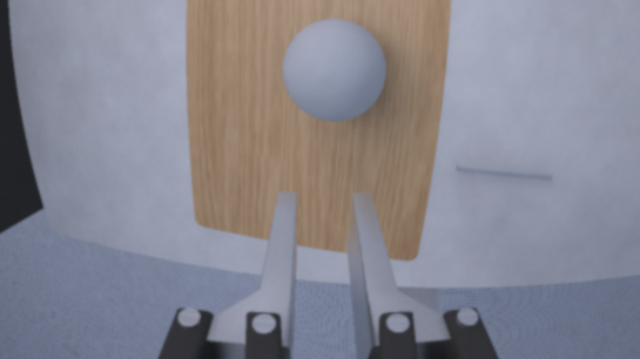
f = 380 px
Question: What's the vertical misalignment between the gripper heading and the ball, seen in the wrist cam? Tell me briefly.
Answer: Approximately 0.6 centimetres up.

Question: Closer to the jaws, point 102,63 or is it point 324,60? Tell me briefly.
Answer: Point 324,60 is nearest.

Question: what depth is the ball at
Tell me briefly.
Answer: The camera is 21.1 centimetres from the ball.

